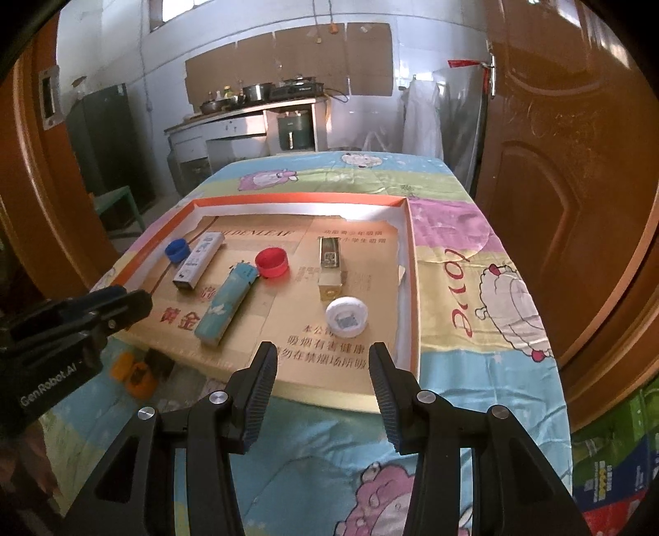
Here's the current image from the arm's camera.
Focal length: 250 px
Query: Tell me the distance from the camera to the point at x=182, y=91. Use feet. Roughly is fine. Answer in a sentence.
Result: Relative to the camera, the point at x=182, y=91 sits at a depth of 5 ft.
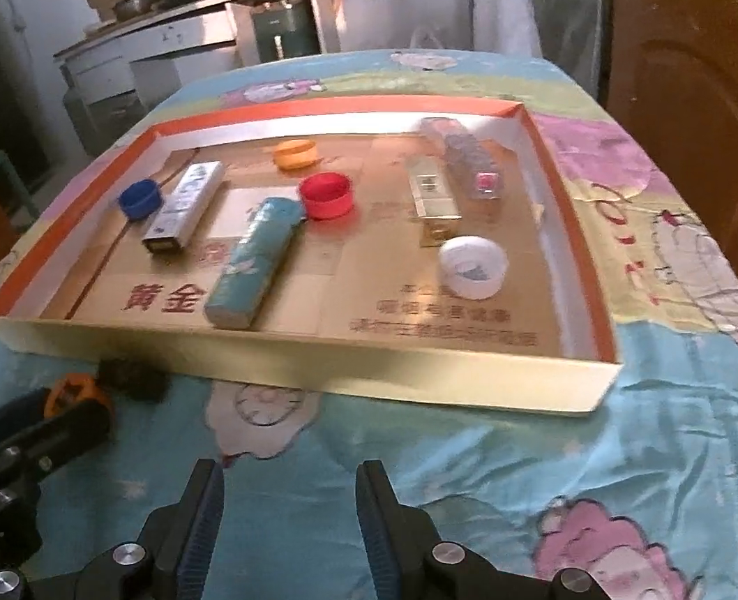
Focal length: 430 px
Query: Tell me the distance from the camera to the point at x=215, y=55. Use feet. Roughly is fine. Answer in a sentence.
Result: Relative to the camera, the point at x=215, y=55 sits at a depth of 5 ft.
